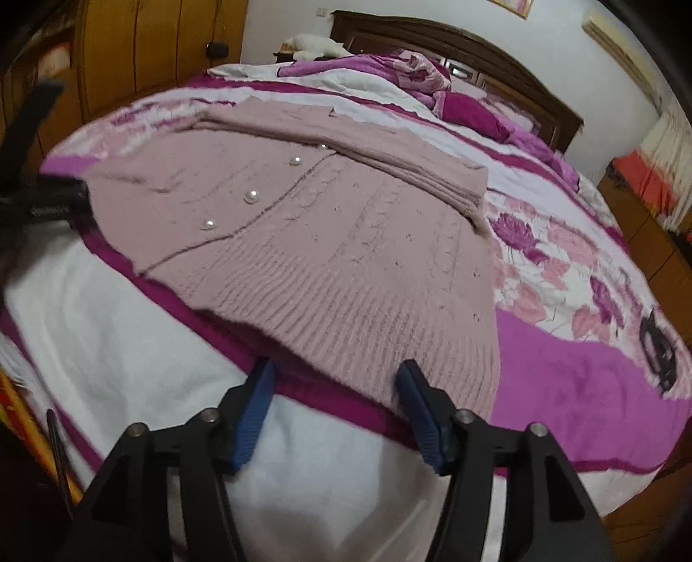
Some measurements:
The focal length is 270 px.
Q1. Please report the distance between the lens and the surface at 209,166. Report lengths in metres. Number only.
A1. 0.234

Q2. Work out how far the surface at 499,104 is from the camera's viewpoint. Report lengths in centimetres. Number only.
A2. 116.6

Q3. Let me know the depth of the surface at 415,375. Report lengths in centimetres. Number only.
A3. 10.2

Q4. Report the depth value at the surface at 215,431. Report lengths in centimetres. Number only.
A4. 6.9

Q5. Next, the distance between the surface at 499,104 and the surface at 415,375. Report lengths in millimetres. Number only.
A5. 2004

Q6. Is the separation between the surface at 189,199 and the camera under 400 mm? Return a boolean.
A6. true

